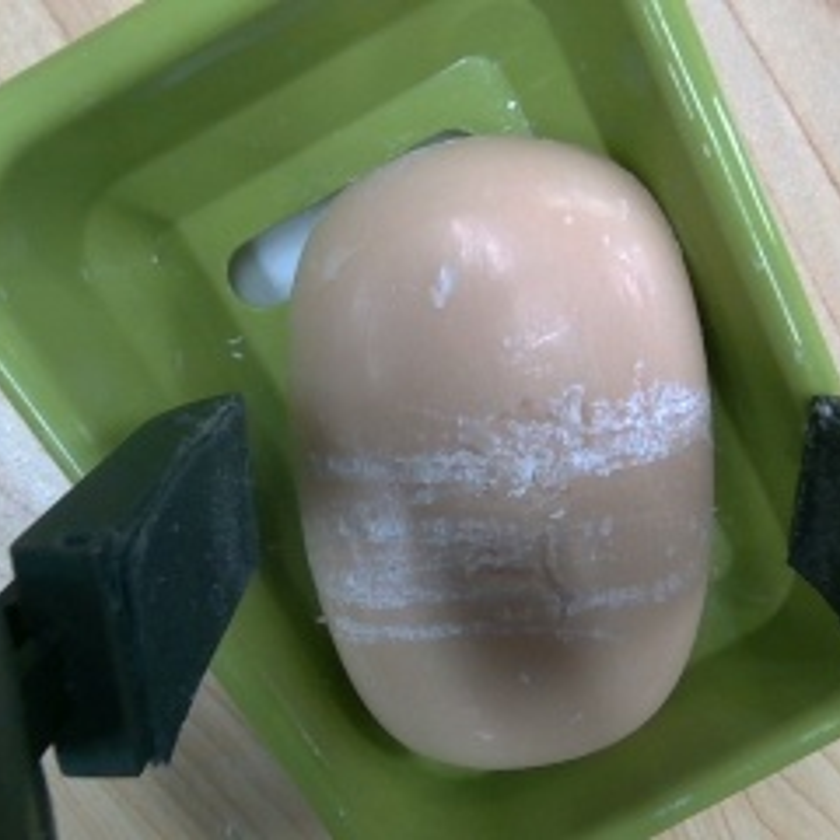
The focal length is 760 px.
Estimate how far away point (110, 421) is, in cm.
8.3
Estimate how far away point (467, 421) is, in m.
0.082
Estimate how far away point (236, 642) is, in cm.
8.7
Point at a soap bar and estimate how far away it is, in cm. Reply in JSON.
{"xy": [502, 393], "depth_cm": 8.1}
